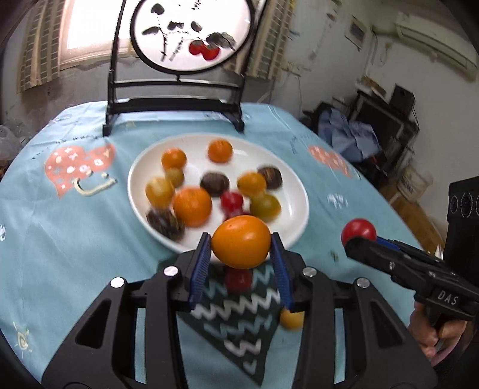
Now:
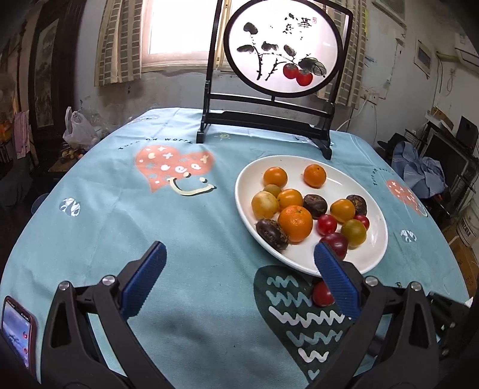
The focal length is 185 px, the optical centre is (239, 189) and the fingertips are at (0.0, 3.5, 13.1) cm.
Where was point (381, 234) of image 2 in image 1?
[300, 202]
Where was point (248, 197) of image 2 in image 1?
[144, 185]
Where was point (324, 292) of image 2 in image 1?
[238, 276]
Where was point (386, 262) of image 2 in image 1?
[314, 232]
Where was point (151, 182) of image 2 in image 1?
[58, 187]
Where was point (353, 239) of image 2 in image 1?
[264, 213]
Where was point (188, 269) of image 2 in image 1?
[96, 272]
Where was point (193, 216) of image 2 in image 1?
[95, 216]
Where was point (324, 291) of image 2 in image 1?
[238, 275]
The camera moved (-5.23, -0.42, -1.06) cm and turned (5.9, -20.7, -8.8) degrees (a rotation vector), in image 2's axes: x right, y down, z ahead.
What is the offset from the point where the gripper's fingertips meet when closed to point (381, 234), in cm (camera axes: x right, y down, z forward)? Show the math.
Match in image 1: (300, 202)
Lens distortion: too large to triangulate
Estimated depth ≈ 21.9 cm
Right of the camera ≈ 22.3 cm
Down from the camera ≈ 7.0 cm
From the fingertips = (right, down, depth) − fingertips = (22.3, 7.0, 21.9) − (0.0, 3.5, 13.1) = (22.3, 3.5, 8.8) cm
Between the fingers? no
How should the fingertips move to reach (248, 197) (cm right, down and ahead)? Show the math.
Match in image 1: (144, 185)
Lens distortion: too large to triangulate
Estimated depth ≈ 27.0 cm
Right of the camera = (x − centre x) × depth ÷ focal length = (248 − 239) × 27.0 ÷ 185 = 1.3 cm
Down from the camera = (y − centre y) × depth ÷ focal length = (197 − 189) × 27.0 ÷ 185 = 1.2 cm
From the fingertips = (right, down, depth) − fingertips = (1.3, 1.2, 27.0) − (0.0, 3.5, 13.1) = (1.3, -2.3, 13.9) cm
Between the fingers? no
